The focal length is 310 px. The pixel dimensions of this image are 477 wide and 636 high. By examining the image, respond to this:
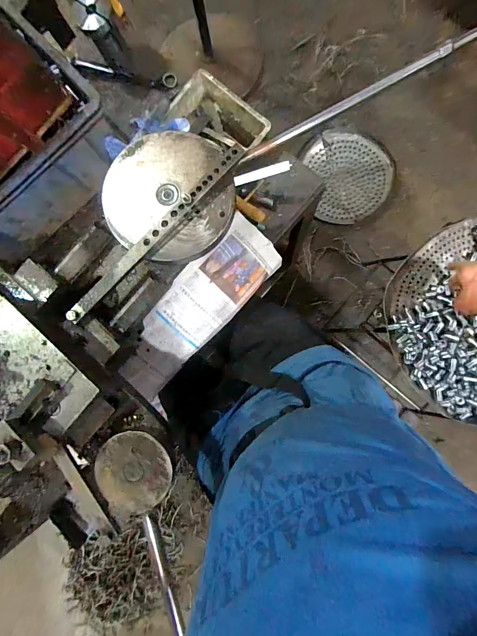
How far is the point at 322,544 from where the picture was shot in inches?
8.53

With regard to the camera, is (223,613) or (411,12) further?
(411,12)

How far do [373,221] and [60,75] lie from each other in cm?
114.3

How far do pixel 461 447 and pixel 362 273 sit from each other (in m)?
0.77

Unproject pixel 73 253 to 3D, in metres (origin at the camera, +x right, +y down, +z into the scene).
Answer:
(-0.248, -0.097, 0.460)

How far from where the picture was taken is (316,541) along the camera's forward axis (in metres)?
0.22

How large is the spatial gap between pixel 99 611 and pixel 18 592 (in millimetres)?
306

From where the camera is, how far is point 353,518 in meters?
0.22

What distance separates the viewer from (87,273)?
1.592 ft

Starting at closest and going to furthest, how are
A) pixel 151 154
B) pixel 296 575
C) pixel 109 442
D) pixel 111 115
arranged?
pixel 296 575 < pixel 109 442 < pixel 151 154 < pixel 111 115

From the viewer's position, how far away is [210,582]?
0.28 meters

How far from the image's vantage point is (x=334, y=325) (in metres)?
1.20

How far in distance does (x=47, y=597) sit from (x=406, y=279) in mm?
1725

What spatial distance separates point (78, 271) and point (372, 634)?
507mm

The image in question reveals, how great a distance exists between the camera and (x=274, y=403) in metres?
0.51

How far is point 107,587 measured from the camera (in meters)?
1.14

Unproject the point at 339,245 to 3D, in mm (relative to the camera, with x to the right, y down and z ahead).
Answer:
(412, -294, 1246)

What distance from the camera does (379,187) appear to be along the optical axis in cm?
124.8

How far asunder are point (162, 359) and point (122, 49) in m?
0.60

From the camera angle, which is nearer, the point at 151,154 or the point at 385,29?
the point at 151,154

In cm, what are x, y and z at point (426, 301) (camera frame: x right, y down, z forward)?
(36.2, -3.1, 58.9)

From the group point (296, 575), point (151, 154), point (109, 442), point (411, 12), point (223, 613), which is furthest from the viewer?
point (411, 12)

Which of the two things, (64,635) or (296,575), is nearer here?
(296,575)
